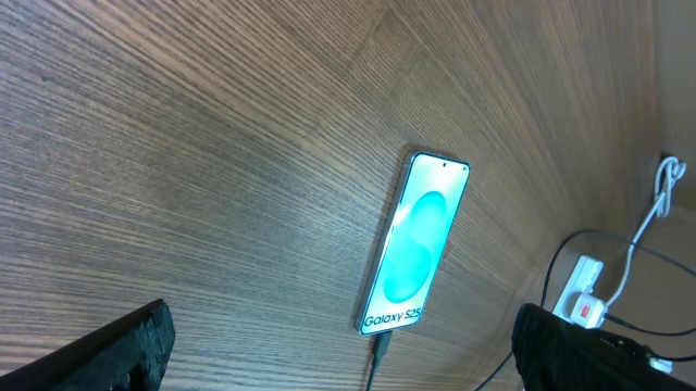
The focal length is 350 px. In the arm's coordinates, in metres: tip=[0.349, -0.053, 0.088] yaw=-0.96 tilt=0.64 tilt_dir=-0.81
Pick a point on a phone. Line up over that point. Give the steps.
Phone: pixel (433, 178)
Spot straight below the gripper: (220, 202)
Offset right in the picture ~ 0.150 m
Offset up in the picture ~ -0.013 m (measured in the arm's xy plane; from this camera angle, the point appears above the landing spot)
Picture right, in the arm's axes = (cos(yaw), sin(yaw)) = (cos(-0.96), sin(-0.96)) = (0.574, -0.819)
Picture up, in the arm's axes = (-sin(yaw), cos(yaw)) = (0.819, 0.574)
Move = offset right * picture right + offset up * picture up = 0.150 * (0.574, -0.819) + (-0.013) * (0.819, 0.574) = (0.075, -0.130) m
Goal = tip + move = (0.349, -0.053) + (0.075, -0.130) = (0.424, -0.183) m
Distance to move = sqrt(0.075**2 + (-0.130)**2) = 0.150 m
Lined up to begin with (within 0.02 m)? 0.150 >= 0.02, so no
